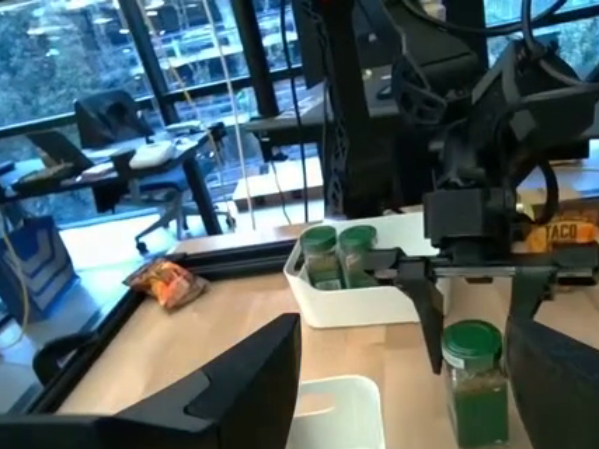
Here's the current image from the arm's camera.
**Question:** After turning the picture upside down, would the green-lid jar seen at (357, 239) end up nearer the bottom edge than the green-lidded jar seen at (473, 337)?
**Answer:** Yes

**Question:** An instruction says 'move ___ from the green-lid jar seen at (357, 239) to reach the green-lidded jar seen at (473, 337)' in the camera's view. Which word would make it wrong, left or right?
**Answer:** Left

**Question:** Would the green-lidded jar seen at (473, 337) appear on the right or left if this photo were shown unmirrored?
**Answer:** Right

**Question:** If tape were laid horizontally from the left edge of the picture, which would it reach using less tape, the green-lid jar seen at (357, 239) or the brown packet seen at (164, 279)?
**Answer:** The brown packet

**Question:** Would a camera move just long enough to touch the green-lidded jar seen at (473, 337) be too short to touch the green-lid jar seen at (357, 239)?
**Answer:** Yes

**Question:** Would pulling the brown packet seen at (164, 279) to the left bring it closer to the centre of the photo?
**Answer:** No

